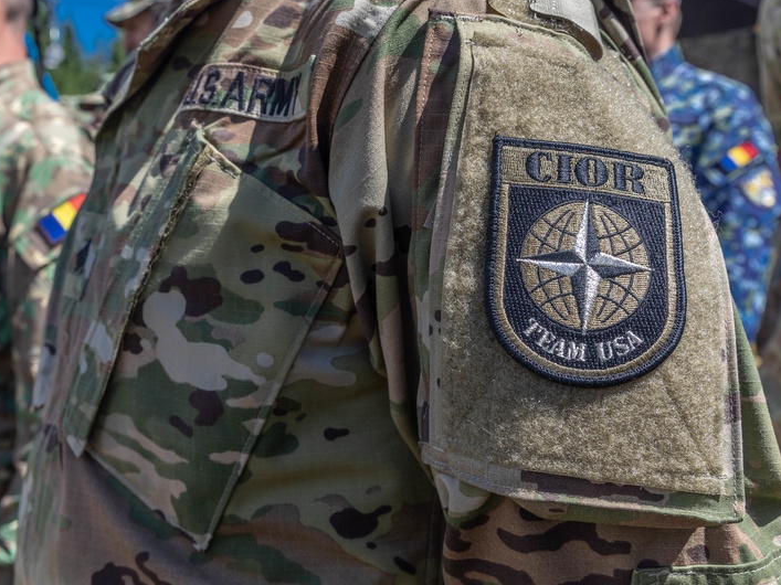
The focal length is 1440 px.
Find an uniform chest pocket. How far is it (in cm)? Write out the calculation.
Pixel: (206, 343)
Opposite edges: (146, 502), (262, 184)
Size in pixels = √((262 − 146)² + (502 − 184)²) = 338 px
Real size ≈ 13.1 cm
Distance from the camera = focal length × real size / size in pixels = 1440 × 13.1 / 338 = 55.8 cm
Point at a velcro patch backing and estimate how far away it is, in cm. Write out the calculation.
Pixel: (581, 415)
Opposite edges: (524, 22), (634, 517)
Size in pixels = √((634 − 524)² + (517 − 22)²) = 507 px
Real size ≈ 17.5 cm
Distance from the camera = focal length × real size / size in pixels = 1440 × 17.5 / 507 = 49.7 cm
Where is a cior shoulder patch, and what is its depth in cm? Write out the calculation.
Pixel: (584, 261)
Opposite edges: (560, 144), (611, 384)
Size in pixels = √((611 − 560)² + (384 − 144)²) = 245 px
Real size ≈ 8.5 cm
Distance from the camera = focal length × real size / size in pixels = 1440 × 8.5 / 245 = 50.0 cm
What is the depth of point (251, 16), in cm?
58.7
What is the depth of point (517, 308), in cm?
49.6
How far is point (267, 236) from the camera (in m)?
0.552
